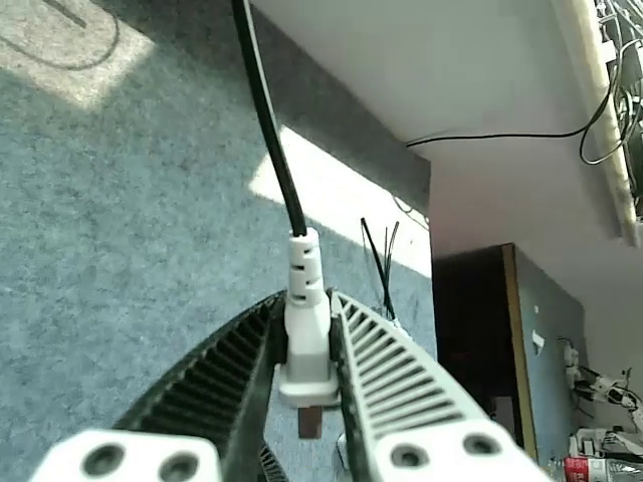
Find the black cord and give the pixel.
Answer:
(266, 110)

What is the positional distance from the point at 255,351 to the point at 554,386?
3.880 feet

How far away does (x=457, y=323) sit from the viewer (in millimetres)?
1362

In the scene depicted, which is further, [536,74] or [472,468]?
[536,74]

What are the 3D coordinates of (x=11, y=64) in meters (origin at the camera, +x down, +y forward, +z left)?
(-0.101, 0.258, 0.177)

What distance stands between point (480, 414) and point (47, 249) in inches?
9.88

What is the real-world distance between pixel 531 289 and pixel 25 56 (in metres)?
1.07

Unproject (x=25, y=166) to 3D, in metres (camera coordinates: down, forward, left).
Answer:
(-0.042, 0.254, 0.165)

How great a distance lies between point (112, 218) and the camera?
0.945 ft

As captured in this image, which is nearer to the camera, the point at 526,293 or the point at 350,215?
the point at 350,215

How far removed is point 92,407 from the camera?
0.841ft

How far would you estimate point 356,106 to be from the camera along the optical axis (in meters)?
0.56

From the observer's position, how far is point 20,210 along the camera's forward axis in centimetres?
24.7

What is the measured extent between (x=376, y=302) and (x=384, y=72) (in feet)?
0.83

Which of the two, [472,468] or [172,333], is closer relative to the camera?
[472,468]

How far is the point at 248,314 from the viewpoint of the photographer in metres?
0.12

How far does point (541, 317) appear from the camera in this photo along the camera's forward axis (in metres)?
1.10

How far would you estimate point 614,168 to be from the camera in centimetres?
61.3
